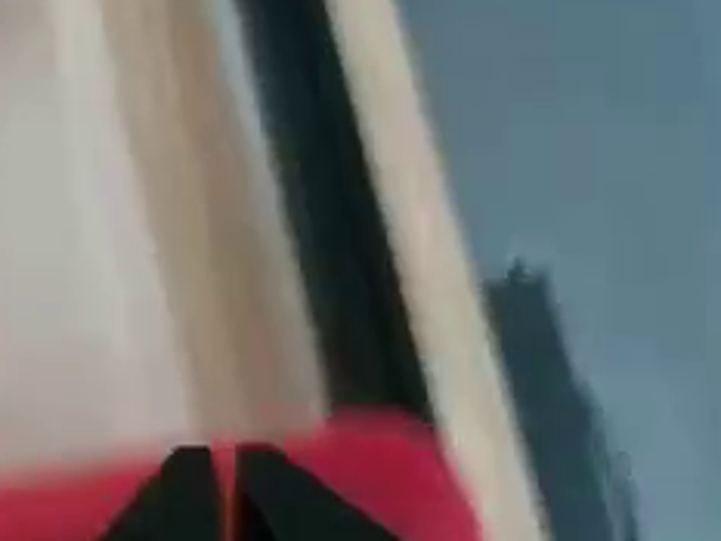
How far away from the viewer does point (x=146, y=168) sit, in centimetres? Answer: 25.8 centimetres.
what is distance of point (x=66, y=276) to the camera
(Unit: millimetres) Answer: 243 millimetres.
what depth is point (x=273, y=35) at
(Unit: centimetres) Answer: 27.5 centimetres.
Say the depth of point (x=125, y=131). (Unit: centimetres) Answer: 25.9 centimetres.
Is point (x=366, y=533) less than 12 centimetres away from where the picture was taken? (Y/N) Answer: Y.
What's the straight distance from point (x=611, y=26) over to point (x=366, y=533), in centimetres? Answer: 127.9 centimetres.
